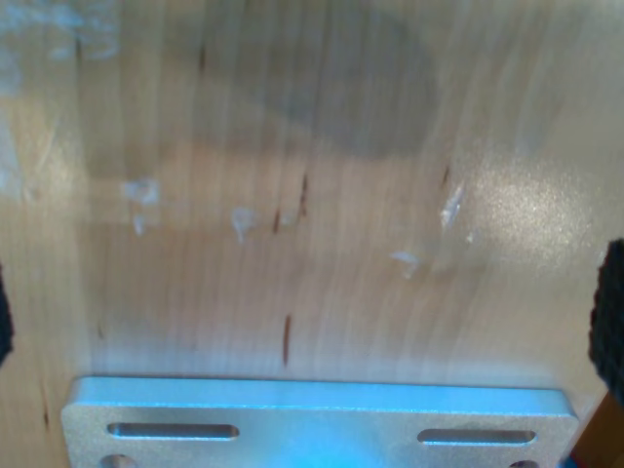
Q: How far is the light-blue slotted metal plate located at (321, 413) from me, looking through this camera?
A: 15.7 cm from the camera.
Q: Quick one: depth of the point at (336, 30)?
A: The depth is 10.9 cm.
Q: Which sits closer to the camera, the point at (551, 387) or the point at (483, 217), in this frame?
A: It's the point at (483, 217).
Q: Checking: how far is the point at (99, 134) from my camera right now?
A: It's 11.7 cm away.
